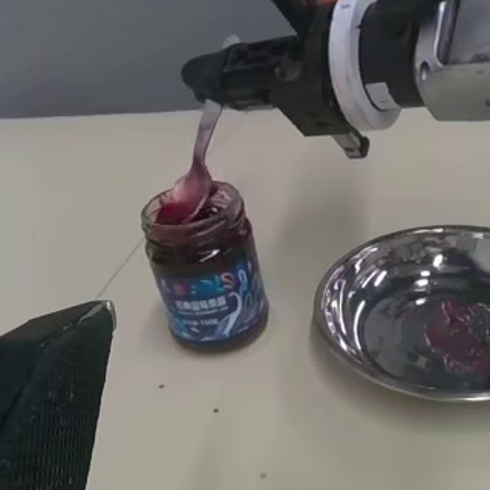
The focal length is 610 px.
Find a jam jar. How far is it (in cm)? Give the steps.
Pixel: (204, 271)
Opposite edges: (155, 279), (257, 258)
Span in the image = √((257 - 155)² + (279 - 258)²) = 104 px
Actual span ≈ 5.4 cm
Distance = focal length × actual span / span in the image = 610 × 5.4 / 104 = 31.7 cm
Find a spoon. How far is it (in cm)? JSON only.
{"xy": [196, 170], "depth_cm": 31.6}
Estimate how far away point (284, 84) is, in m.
0.288
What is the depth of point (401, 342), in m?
0.309
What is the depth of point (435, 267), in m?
0.346
